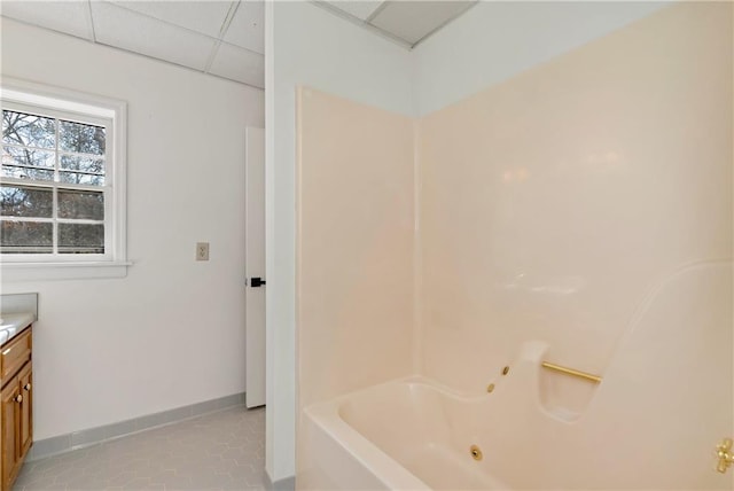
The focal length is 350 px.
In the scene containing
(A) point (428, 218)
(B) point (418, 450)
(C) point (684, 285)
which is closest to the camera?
(C) point (684, 285)

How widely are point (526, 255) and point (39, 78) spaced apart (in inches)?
107

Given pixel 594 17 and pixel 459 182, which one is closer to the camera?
pixel 594 17

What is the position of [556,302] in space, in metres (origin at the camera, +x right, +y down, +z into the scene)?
(0.76, 0.23, 1.41)

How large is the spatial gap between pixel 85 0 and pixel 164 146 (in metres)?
0.80

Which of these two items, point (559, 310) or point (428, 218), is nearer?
point (559, 310)

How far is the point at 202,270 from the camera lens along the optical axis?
96.2 inches

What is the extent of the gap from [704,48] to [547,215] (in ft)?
2.18

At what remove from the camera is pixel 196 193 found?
242 centimetres

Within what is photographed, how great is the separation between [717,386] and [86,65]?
126 inches

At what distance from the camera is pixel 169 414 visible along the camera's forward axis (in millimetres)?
2299

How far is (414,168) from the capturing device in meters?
2.06

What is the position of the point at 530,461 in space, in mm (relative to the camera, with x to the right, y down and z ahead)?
(627, 829, 1350)

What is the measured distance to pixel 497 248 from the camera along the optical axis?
5.37ft

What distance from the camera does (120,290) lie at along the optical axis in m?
2.16

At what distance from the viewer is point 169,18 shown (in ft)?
6.22

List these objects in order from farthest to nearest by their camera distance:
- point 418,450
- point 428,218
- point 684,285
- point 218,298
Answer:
point 218,298 > point 428,218 > point 418,450 > point 684,285

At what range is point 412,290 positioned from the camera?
80.7 inches

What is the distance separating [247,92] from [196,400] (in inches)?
88.0

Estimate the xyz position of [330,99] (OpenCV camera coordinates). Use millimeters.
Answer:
(-182, -736, 1771)

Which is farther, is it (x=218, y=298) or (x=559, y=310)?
(x=218, y=298)

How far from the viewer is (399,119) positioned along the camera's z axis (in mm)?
2012

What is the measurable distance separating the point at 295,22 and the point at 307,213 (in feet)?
3.07
